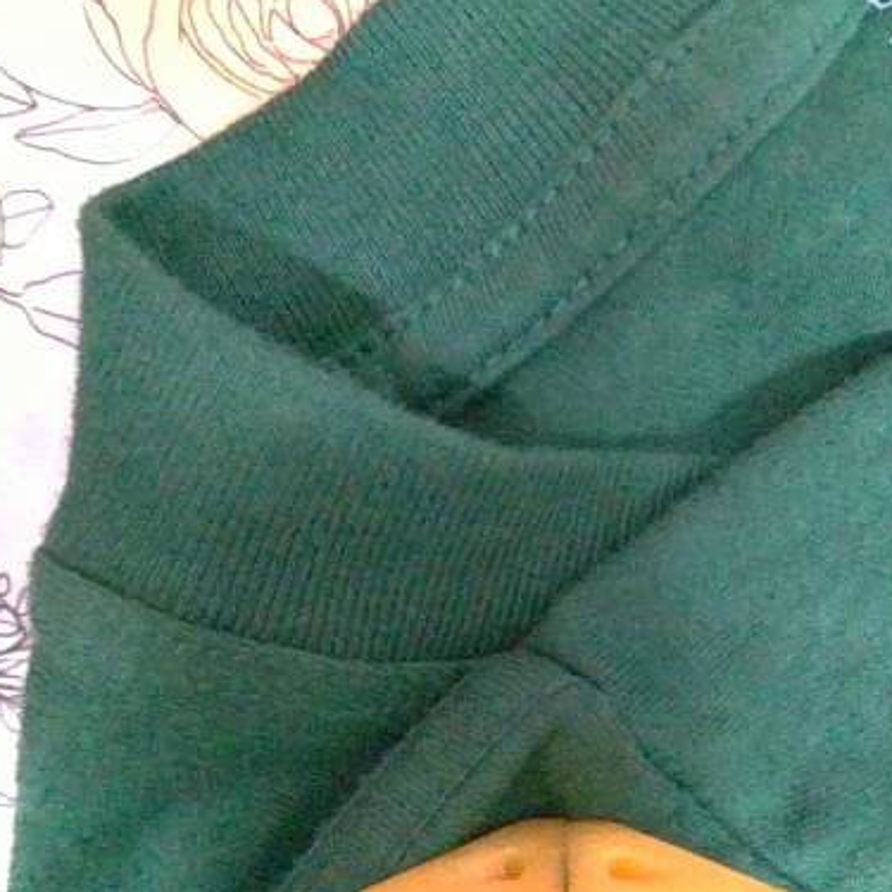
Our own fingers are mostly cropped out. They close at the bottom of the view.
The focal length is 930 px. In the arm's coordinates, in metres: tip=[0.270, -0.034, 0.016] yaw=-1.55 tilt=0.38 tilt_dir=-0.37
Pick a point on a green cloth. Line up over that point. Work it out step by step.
Green cloth: pixel (700, 415)
Going straight down, the gripper lands at: (565, 863)
Offset right in the picture ≈ 0.013 m
Offset up in the picture ≈ 0.045 m
Picture right, in the arm's axes = (cos(yaw), sin(yaw)) = (cos(-1.55), sin(-1.55)) = (0.021, -1.000)
Picture up, in the arm's axes = (-sin(yaw), cos(yaw)) = (1.000, 0.021)
Move = offset right × picture right + offset up × picture up = 0.013 × (0.021, -1.000) + 0.045 × (1.000, 0.021) = (0.045, -0.012) m
Goal = tip + move = (0.270, -0.034) + (0.045, -0.012) = (0.315, -0.046) m
Length of the move = √(0.045² + (-0.012)²) = 0.047 m
Lined up already (within 0.02 m)? 0.047 ≥ 0.02, so no
